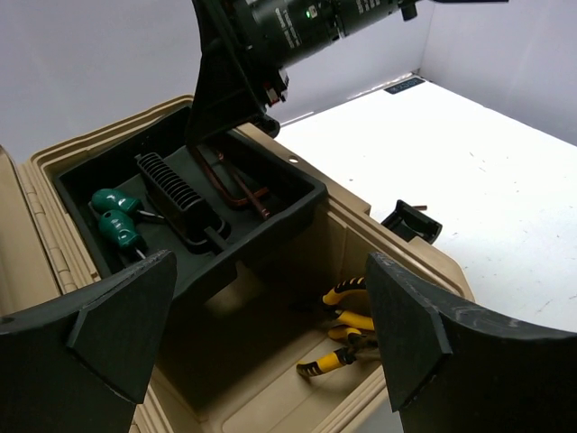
Tell me the along-axis distance from the gripper's tips to the stubby green-handled screwdriver at 117,227.
A: 8.6 cm
B: 14.3 cm

B

how much left or right till im lined up with the stubby green-handled screwdriver at 117,227
A: 16.7 cm right
B: 16.7 cm left

B

